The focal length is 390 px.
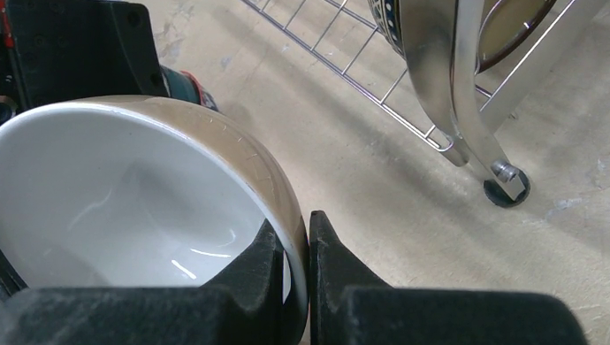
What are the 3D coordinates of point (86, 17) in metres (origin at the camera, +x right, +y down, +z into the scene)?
(-0.105, -0.074, 0.183)

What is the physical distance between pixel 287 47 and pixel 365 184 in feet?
0.533

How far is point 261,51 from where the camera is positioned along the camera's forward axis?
15.10 inches

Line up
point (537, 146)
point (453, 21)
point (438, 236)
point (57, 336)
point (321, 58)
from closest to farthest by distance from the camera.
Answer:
point (57, 336), point (453, 21), point (537, 146), point (438, 236), point (321, 58)

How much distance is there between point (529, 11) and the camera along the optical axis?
0.645 ft

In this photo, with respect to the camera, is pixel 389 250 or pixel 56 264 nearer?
pixel 56 264

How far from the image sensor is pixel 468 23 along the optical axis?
9.0 cm

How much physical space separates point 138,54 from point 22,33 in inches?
1.87

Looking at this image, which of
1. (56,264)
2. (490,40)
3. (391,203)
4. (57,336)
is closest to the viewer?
(57,336)

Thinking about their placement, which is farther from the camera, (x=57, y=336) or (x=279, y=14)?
(x=279, y=14)

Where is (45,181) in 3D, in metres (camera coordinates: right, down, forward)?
(-0.092, 0.003, 0.133)

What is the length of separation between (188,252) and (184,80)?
0.661 feet

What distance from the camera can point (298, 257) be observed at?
9.9 centimetres

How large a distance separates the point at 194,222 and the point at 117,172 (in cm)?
3.8

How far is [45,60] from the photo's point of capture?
17.0cm

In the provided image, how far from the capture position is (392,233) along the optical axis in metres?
0.260

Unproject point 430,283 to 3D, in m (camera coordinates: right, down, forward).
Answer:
(0.078, 0.069, 0.237)

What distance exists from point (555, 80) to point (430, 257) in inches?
5.01

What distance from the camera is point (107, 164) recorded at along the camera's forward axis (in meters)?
0.146

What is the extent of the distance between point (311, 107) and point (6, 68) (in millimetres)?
212

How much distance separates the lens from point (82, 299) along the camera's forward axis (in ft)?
0.110

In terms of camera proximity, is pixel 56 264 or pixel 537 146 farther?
pixel 537 146

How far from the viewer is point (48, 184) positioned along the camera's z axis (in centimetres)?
13.5
